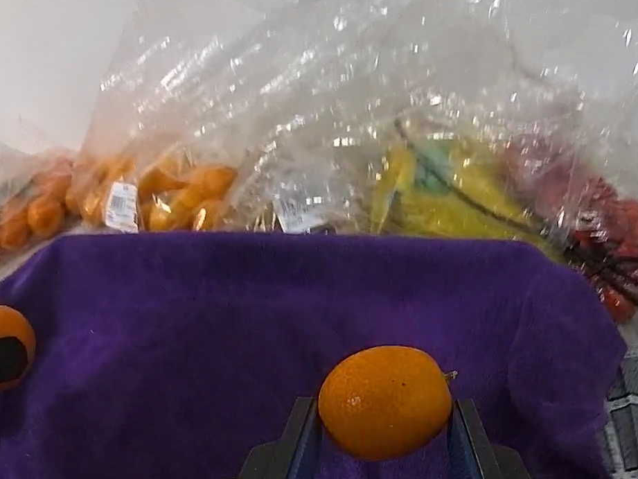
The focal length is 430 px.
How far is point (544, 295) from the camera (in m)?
0.203
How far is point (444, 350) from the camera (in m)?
0.218
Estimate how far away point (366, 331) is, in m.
0.227
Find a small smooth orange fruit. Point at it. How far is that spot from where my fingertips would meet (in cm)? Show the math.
Where the fingertips would meet: pixel (387, 420), depth ≈ 12.9 cm
Small smooth orange fruit: pixel (385, 401), depth ≈ 10.6 cm
Ahead = object depth − fingertip depth = 10.6 − 12.9 = -2.3 cm
Right of the fingertips ≈ -0.1 cm
Down from the fingertips ≈ -1.2 cm
Total distance = √(ahead² + right² + down²) = √((-2.3)² + (-0.1)² + (-1.2)²) = 2.6 cm
